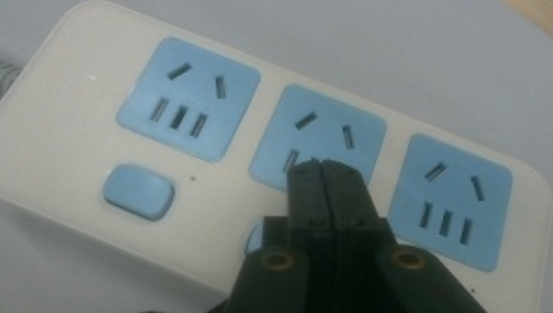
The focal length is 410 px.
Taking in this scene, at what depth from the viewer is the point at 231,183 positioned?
0.381 ft

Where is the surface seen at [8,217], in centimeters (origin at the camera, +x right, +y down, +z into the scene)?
(-8.9, 2.0, 13.5)

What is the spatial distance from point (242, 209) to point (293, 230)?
4.0 centimetres

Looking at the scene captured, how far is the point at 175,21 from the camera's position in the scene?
0.17 metres

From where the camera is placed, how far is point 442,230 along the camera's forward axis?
0.12 meters

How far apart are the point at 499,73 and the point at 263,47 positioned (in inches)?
4.07

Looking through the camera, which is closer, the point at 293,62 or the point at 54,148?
the point at 54,148

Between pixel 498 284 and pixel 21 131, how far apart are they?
0.14 meters

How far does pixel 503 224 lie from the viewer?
0.388ft

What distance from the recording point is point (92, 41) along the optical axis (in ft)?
0.42

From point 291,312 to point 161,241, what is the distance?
61mm

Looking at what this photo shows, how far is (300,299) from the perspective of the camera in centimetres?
6.1

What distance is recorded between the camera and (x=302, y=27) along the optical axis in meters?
0.17

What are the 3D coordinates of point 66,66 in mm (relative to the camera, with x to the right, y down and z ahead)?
(-64, -28, 125)

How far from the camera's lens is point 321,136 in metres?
0.12

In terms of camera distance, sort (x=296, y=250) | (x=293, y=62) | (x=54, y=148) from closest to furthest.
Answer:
(x=296, y=250) → (x=54, y=148) → (x=293, y=62)

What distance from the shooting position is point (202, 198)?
0.11m

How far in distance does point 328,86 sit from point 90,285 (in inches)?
3.93

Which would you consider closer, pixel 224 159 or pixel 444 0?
pixel 224 159

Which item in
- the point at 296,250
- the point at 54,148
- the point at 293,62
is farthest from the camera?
the point at 293,62

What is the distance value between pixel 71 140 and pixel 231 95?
4.8 centimetres

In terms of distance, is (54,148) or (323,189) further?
(54,148)

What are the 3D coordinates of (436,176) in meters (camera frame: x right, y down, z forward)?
(0.049, 0.006, 0.122)
